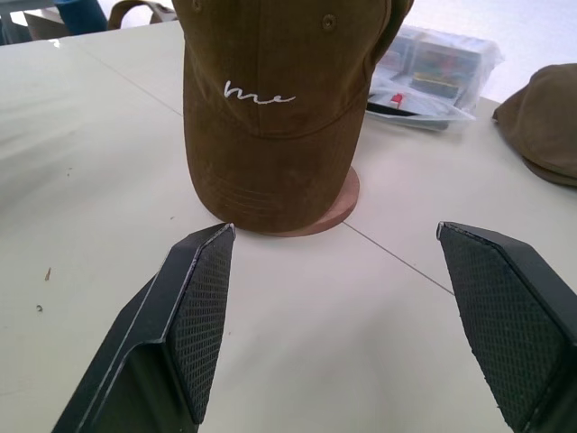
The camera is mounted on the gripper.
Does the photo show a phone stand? No.
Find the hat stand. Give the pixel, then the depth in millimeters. <348, 198>, 336 mm
